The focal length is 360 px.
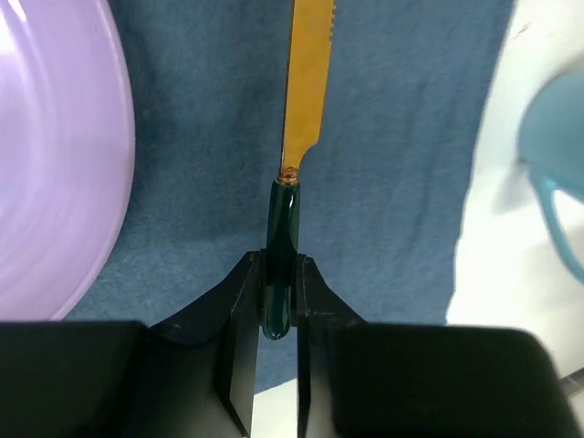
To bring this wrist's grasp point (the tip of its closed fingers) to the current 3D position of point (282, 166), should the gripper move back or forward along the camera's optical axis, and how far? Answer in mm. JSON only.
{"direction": "back", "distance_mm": 24}

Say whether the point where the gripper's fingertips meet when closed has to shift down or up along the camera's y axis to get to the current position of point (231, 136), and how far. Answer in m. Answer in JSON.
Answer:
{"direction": "up", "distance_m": 0.050}

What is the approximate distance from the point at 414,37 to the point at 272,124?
7.2 cm

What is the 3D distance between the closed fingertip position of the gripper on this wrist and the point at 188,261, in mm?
40

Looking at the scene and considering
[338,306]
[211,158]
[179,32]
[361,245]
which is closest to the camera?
[338,306]

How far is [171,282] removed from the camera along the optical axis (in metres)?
0.16

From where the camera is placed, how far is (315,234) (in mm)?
179

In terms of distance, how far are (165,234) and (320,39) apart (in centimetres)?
9.4

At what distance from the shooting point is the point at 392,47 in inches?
5.87

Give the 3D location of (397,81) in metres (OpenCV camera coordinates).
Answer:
(0.046, -0.062, 0.157)

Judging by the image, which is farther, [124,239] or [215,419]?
[124,239]

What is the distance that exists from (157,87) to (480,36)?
0.14m

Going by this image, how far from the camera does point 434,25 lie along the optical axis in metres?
0.15

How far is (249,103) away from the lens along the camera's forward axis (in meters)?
0.14

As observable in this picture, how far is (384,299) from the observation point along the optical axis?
0.728 ft

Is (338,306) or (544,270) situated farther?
(544,270)

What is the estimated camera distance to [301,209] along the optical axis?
0.553ft

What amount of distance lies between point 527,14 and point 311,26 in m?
0.14

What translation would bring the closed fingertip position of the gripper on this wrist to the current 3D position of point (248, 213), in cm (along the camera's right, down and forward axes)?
(-1.3, -2.1, 0.9)

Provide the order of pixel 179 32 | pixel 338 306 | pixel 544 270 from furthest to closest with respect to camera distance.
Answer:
pixel 544 270
pixel 179 32
pixel 338 306

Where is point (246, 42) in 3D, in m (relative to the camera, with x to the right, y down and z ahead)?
(-0.016, -0.064, 0.126)

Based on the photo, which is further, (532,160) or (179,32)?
(532,160)

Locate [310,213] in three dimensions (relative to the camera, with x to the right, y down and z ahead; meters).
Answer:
(0.009, -0.004, 0.172)

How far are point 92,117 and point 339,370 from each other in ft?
0.35

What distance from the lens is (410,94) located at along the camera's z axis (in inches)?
6.39

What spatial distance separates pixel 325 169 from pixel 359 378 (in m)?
0.14

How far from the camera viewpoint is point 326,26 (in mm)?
105
